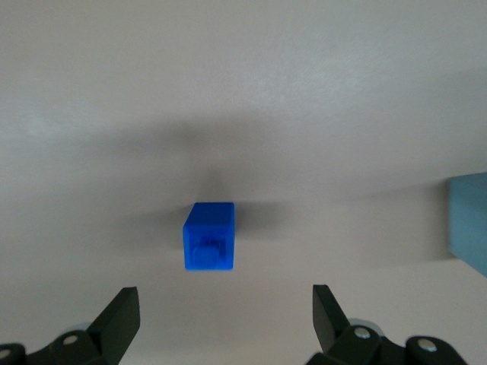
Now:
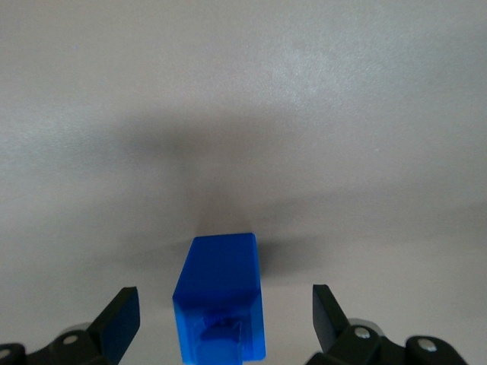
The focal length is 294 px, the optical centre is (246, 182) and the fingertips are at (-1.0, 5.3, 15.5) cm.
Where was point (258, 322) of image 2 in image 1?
[230, 246]
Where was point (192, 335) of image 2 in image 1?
[192, 245]
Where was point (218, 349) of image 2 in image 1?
[205, 255]
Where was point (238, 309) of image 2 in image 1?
[219, 235]
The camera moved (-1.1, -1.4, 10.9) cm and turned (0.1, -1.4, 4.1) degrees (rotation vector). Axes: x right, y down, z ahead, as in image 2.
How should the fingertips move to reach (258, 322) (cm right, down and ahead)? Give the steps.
Match in image 1: (230, 246)
Lens distortion: small
Corrected for the turn = (230, 246) rotated by (-0.1, 1.4, -4.1) degrees = (242, 247)
Disparity in y = 247 - 322 = -75 px
Pixels from centre = 247 - 182 = 65 px
Depth = (focal length × move down - pixels from centre × move ahead) / disparity = (294 × (-1.4) - 65 × 10.9) / (-75) = (-411.6 - 708.5) / (-75) = -1120.1 / (-75) = 14.9 cm
Right of the camera = (x - centre x) × depth / focal length = (258 - 246) × 14.9 / 294 = 0.6 cm
Down from the camera = (y - centre y) × depth / focal length = (322 - 182) × 14.9 / 294 = 7.1 cm
From the fingertips = (right, down, depth) - fingertips = (0.6, 7.1, 14.9) - (-1.0, 5.3, 15.5) = (1.6, 1.8, -0.6) cm
Is that point where the fingertips would close? maybe
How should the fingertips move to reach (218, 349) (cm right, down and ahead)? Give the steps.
Match in image 1: (205, 255)
Lens distortion: small
Corrected for the turn = (205, 255) rotated by (-0.1, 1.4, -4.1) degrees = (218, 258)
Disparity in y = 258 - 349 = -91 px
Pixels from centre = 258 - 182 = 76 px
Depth = (focal length × move down - pixels from centre × move ahead) / disparity = (294 × (-1.4) - 76 × 10.9) / (-91) = (-411.6 - 828.4) / (-91) = -1240 / (-91) = 13.6 cm
Right of the camera = (x - centre x) × depth / focal length = (218 - 246) × 13.6 / 294 = -1.3 cm
Down from the camera = (y - centre y) × depth / focal length = (349 - 182) × 13.6 / 294 = 7.7 cm
From the fingertips = (right, down, depth) - fingertips = (-1.3, 7.7, 13.6) - (-1.0, 5.3, 15.5) = (-0.3, 2.4, -1.9) cm
Is that point where the fingertips would close? no
